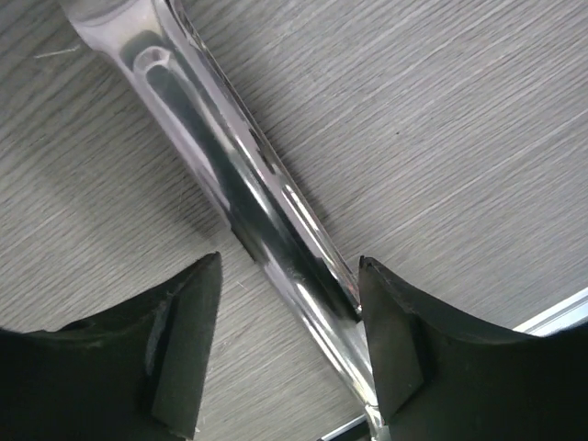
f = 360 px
lens-to-surface at (141, 245) distance ... 148 mm
the surface at (122, 412) distance from the surface at (141, 245) ... 90 mm
the surface at (570, 368) distance from viewpoint ... 39 mm
closer to viewer the surface at (259, 348) vs the surface at (212, 136) ... the surface at (212, 136)
the surface at (122, 412)/the surface at (201, 138) farther from lens ... the surface at (201, 138)
the surface at (295, 365) camera depth ... 220 mm
measured distance the surface at (259, 348) to the surface at (570, 368) ... 181 mm
